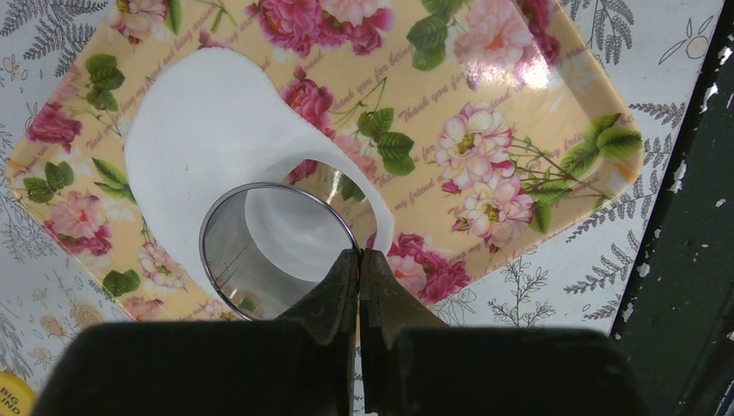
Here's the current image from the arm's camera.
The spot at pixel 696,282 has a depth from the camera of 0.182 meters.
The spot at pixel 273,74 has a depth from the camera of 0.185 meters.
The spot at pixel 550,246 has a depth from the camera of 0.192 meters.
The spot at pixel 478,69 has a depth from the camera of 0.167 meters.
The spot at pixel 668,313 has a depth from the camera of 0.190 meters.
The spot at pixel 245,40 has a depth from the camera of 0.182 meters.
